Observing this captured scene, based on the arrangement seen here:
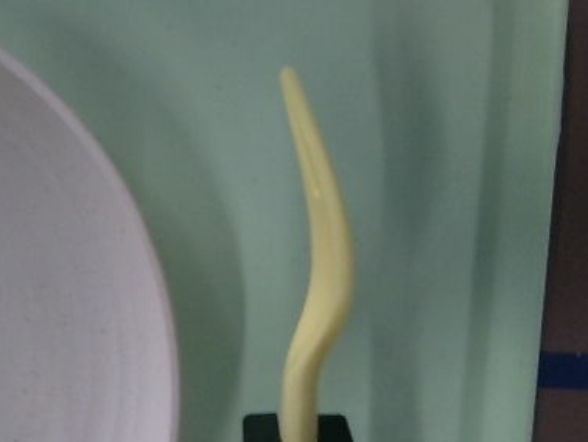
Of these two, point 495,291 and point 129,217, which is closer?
point 129,217

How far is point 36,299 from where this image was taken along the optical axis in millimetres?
191

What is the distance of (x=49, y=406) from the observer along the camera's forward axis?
192 millimetres

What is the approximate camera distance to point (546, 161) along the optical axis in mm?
199

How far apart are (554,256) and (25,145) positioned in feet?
0.470

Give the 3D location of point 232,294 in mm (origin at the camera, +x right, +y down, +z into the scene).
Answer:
(-17, 20, 196)

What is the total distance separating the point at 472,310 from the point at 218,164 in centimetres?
7.9

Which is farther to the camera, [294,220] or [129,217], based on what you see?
[294,220]

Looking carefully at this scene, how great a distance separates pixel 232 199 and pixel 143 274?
35 mm

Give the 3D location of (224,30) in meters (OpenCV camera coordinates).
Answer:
(-0.019, -0.052, 0.193)

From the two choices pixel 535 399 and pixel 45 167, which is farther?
pixel 535 399

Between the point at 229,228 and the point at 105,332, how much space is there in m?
0.043

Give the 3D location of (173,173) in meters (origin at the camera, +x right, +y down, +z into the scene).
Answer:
(-0.033, -0.013, 0.194)

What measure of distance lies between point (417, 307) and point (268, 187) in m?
0.052

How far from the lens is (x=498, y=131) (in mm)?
198

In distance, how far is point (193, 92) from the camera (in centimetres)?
19.3

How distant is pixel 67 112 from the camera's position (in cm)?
16.1

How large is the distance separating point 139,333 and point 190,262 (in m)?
0.024

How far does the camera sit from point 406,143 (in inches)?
7.77

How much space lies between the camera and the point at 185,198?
0.194 metres

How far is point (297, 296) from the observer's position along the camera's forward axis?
7.74 inches
